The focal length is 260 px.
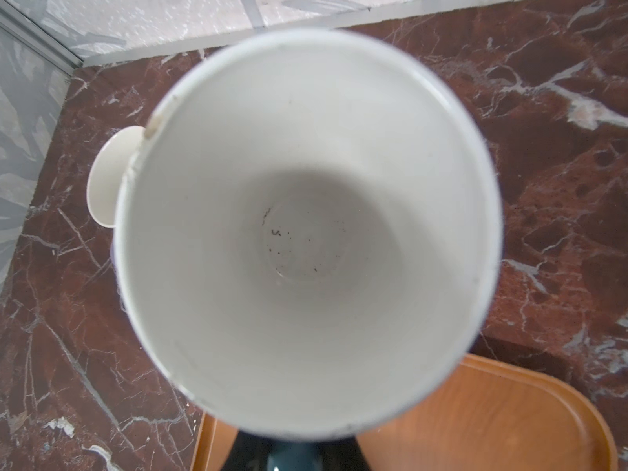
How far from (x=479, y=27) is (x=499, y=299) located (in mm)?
221

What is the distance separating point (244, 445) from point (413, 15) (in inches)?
13.95

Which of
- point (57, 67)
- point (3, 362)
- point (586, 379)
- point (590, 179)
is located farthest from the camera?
point (57, 67)

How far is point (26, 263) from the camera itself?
0.364 m

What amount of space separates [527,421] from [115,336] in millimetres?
388

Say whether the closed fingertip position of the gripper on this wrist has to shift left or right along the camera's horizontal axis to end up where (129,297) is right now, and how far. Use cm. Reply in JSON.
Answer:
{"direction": "left", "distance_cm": 3.0}

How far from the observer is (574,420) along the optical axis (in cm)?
18.0

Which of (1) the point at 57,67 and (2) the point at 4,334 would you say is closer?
(2) the point at 4,334

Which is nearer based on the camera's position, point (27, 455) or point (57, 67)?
point (27, 455)

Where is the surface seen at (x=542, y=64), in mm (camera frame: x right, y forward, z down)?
(181, 231, -128)

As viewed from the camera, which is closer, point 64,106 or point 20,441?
point 20,441

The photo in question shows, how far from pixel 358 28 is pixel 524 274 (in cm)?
26.4

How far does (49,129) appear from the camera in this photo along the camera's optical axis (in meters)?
0.448

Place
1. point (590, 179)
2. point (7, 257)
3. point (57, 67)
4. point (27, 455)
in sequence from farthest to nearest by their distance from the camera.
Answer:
point (57, 67) → point (7, 257) → point (27, 455) → point (590, 179)

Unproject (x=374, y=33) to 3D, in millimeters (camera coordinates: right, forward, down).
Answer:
(59, 278, -192)

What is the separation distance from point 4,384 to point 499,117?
654 millimetres

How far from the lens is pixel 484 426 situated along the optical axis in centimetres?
19.0

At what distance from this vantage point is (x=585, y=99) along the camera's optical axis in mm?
218

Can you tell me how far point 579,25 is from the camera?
0.230m

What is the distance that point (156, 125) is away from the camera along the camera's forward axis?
0.054 meters

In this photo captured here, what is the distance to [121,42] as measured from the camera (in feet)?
1.342

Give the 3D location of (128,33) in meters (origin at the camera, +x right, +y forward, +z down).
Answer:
(-0.289, 0.388, -0.293)

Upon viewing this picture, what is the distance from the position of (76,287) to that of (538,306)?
489 millimetres

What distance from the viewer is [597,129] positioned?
0.696 feet

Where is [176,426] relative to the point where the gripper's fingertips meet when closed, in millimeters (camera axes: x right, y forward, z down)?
(-127, 156, 127)

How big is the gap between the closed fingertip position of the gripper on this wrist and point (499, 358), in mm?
177

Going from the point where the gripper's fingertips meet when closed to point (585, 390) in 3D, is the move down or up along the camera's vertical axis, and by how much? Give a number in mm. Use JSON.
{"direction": "down", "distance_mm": 41}
